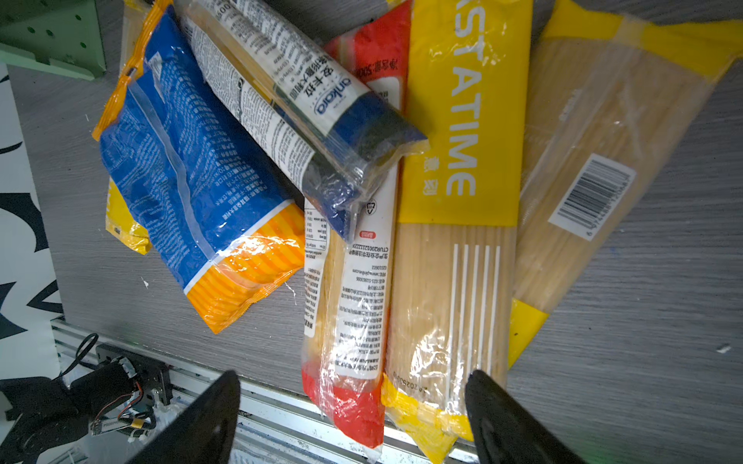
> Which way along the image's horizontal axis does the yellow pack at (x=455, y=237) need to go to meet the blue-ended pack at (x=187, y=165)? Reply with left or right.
left
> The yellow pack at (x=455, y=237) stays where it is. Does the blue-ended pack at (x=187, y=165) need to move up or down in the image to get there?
down
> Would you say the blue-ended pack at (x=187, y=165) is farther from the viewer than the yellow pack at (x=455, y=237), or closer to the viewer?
farther
